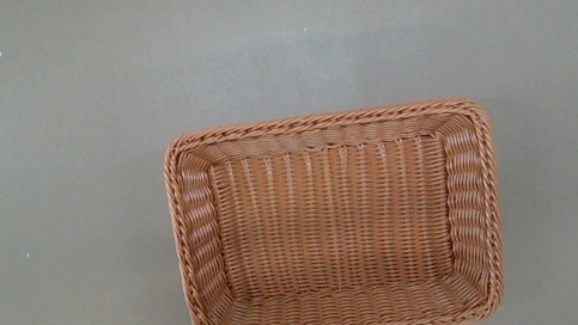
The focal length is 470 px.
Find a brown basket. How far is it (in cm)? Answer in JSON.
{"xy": [340, 225], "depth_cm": 55.7}
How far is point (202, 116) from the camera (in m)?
0.549
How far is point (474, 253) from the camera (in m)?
0.524
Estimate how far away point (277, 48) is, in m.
0.534
